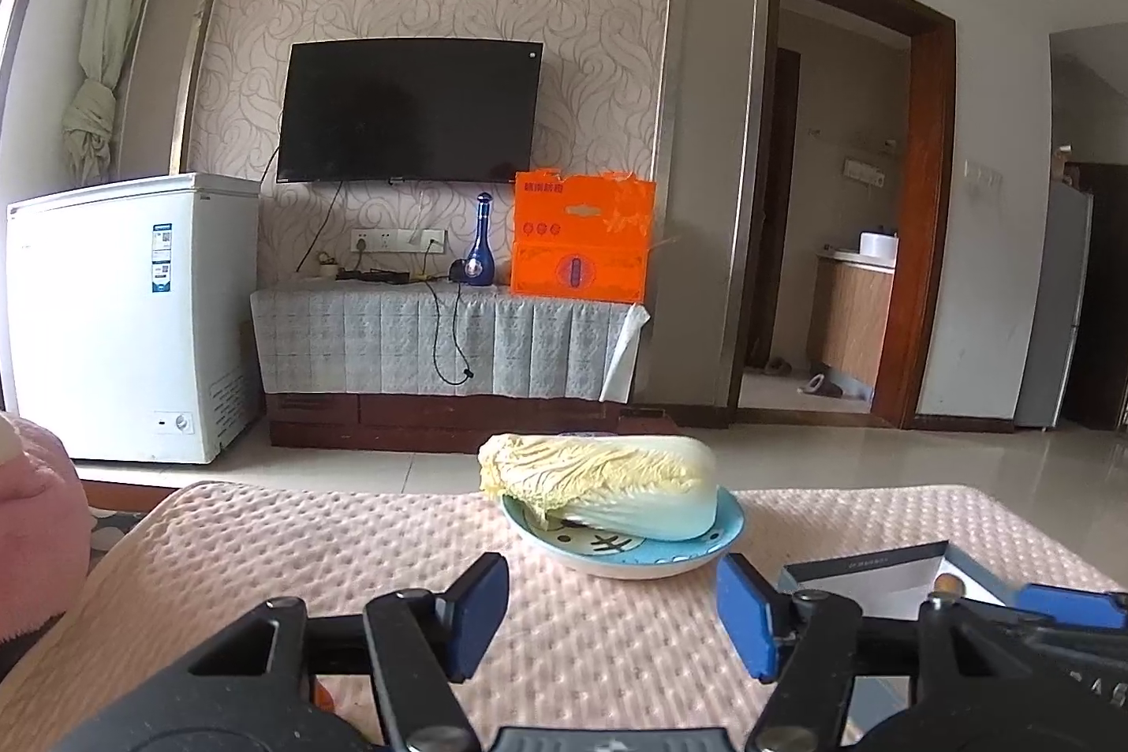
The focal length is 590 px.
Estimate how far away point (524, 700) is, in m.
0.31
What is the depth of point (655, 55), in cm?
191.6
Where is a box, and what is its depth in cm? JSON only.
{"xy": [582, 230], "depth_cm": 167.8}
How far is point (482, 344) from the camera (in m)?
1.73
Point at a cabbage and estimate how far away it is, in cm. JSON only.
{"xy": [652, 487], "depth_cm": 46.1}
